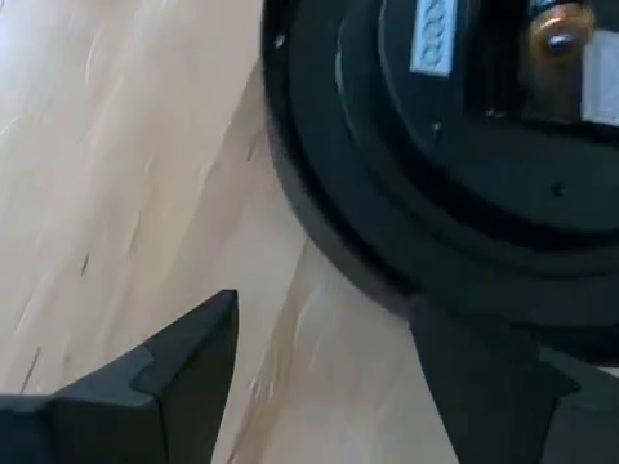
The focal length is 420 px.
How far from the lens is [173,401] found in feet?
0.199

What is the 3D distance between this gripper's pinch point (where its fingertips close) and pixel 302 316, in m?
0.049

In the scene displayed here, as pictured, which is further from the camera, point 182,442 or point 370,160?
point 370,160

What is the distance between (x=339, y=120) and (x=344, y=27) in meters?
0.033

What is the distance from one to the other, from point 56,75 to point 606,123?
202 millimetres

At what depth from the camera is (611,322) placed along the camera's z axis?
0.482 feet

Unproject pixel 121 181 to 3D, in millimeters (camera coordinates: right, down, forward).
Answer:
(-74, -20, 159)

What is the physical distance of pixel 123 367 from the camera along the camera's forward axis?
0.063 m

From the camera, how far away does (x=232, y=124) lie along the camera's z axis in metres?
0.169

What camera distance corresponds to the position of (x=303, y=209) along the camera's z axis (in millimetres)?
153

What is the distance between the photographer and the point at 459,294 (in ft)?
0.472

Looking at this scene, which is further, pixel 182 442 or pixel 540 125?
pixel 540 125

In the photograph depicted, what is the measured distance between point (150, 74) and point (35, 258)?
0.086 metres

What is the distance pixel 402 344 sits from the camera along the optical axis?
159 millimetres

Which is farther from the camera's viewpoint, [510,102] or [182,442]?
[510,102]

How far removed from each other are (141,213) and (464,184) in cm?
11.6

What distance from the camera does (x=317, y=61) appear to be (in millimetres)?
148

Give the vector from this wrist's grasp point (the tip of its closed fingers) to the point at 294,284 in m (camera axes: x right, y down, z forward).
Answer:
(-0.009, 0.000, 0.049)

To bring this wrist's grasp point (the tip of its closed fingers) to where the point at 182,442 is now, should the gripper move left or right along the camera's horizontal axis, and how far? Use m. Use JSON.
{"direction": "left", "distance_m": 0.024}

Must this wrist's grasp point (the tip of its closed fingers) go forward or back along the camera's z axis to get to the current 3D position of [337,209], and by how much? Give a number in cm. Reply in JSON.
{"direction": "forward", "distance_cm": 3.4}

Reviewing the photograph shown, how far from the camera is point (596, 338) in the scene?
0.481 ft

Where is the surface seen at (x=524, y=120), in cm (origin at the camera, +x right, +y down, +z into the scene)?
(6.8, -3.5, 13.6)

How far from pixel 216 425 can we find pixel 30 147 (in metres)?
0.138

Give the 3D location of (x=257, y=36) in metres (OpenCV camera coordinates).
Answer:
(-0.022, -0.083, 0.177)

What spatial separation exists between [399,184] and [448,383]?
7.2 centimetres
